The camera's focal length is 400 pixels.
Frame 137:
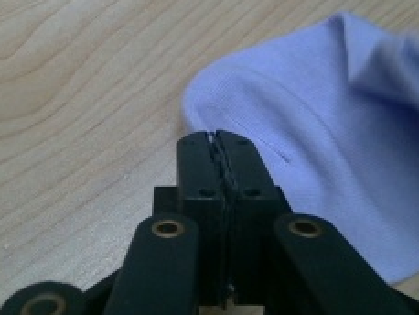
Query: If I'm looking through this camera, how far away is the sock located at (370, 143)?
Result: ~10.7 centimetres
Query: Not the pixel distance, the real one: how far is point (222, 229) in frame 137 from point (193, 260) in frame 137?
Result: ~1.6 centimetres
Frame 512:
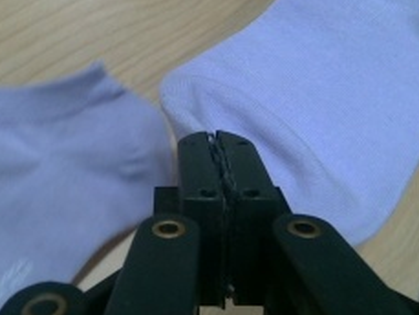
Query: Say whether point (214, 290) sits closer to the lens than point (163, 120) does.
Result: yes
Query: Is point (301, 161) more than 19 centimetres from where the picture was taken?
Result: no
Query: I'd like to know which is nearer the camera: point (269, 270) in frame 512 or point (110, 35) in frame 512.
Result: point (269, 270) in frame 512
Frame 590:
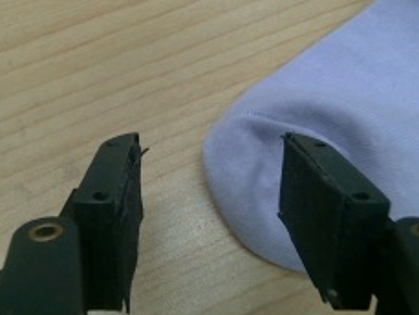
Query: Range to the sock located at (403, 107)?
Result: ~14.4 centimetres
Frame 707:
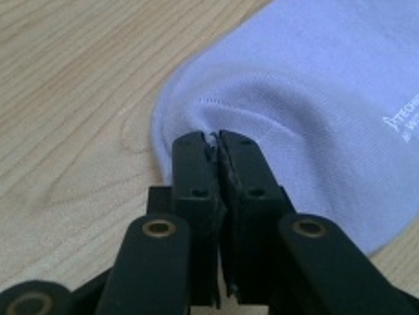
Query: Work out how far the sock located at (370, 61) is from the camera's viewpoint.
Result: ~13.4 centimetres
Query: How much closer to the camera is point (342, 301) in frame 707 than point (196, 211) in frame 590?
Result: 7.1 centimetres
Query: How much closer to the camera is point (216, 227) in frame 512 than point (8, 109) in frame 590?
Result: 5.9 centimetres
